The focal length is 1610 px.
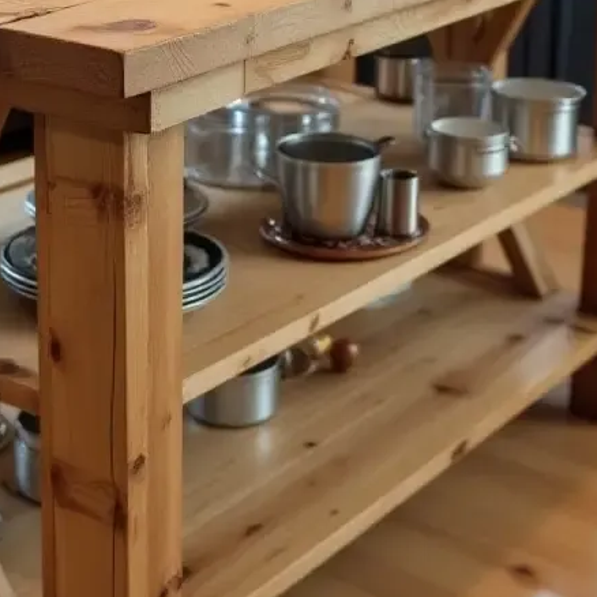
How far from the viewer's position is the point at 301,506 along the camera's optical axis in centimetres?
206

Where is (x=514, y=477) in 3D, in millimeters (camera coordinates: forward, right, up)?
(2569, 332, -276)

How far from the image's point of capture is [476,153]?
2368 millimetres

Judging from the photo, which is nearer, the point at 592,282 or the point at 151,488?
the point at 151,488

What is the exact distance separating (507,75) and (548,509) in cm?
158

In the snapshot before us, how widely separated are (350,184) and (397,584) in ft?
1.86

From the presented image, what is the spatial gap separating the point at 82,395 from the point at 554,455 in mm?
1245

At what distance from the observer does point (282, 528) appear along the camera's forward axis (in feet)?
6.59

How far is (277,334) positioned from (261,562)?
0.29 m

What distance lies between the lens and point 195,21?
4.83 ft

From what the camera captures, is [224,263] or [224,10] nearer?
[224,10]

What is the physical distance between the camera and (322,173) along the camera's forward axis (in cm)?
208

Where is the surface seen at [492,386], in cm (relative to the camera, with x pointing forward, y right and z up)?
(242, 28, -13)

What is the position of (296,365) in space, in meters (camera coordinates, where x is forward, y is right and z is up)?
(2.43, 0.00, -0.10)

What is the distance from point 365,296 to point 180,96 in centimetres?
60

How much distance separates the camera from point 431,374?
96.3 inches

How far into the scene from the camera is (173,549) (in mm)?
1680

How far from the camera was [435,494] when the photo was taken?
2505 mm

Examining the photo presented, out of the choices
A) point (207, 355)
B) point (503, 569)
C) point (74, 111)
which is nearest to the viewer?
point (74, 111)

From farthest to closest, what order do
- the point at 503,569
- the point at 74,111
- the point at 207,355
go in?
the point at 503,569 > the point at 207,355 > the point at 74,111

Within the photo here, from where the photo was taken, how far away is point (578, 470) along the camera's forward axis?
260cm

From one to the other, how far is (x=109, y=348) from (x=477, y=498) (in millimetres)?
1092

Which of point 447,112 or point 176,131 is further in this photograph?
point 447,112
